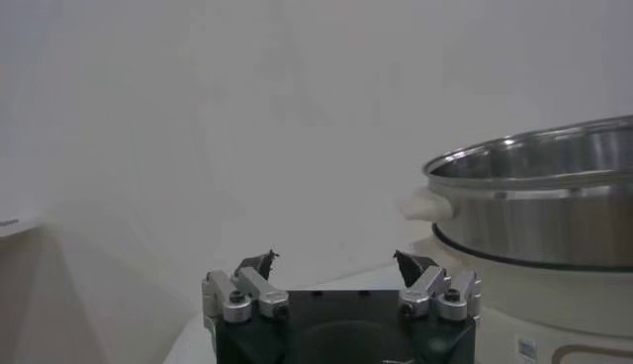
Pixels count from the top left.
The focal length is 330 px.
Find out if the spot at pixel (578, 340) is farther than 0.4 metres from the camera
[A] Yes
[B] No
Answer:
B
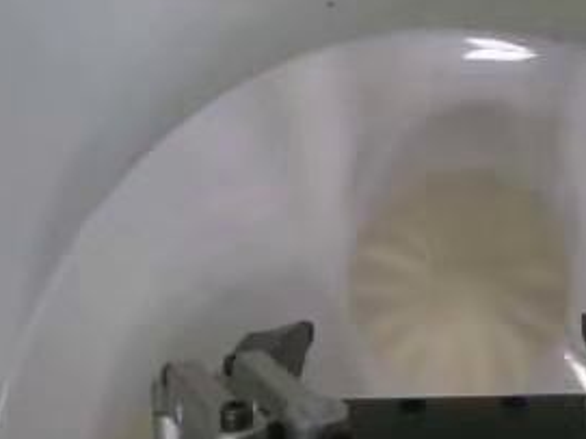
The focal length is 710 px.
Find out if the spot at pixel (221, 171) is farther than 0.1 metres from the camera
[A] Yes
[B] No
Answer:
A
